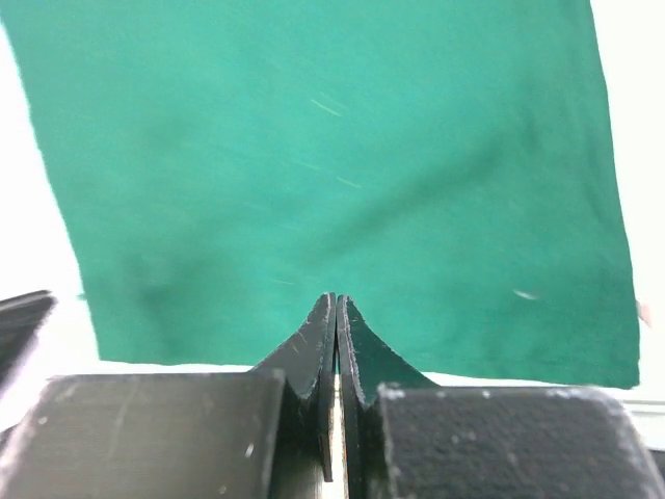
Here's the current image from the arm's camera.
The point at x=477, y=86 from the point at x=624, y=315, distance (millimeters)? It's about 119 millimeters.
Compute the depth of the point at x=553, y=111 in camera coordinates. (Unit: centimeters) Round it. 17 centimeters.
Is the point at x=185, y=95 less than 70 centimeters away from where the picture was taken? Yes.
